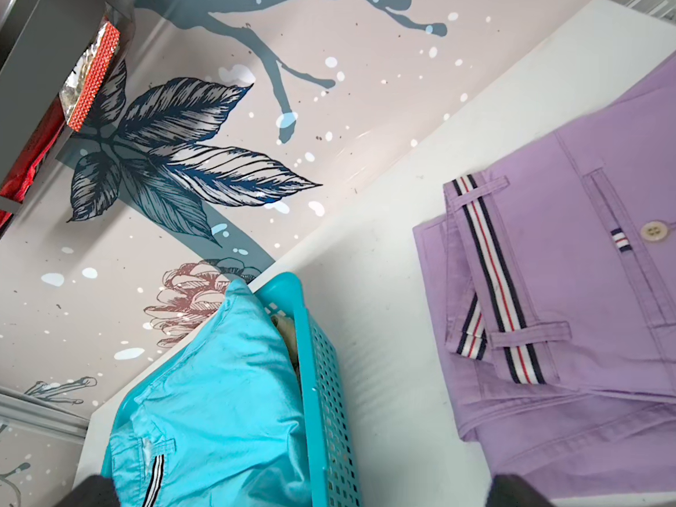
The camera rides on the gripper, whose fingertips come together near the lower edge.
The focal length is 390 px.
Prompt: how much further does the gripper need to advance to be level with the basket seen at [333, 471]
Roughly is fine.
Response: 14 centimetres

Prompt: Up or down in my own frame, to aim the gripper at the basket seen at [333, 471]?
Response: down

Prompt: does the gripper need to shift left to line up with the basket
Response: no

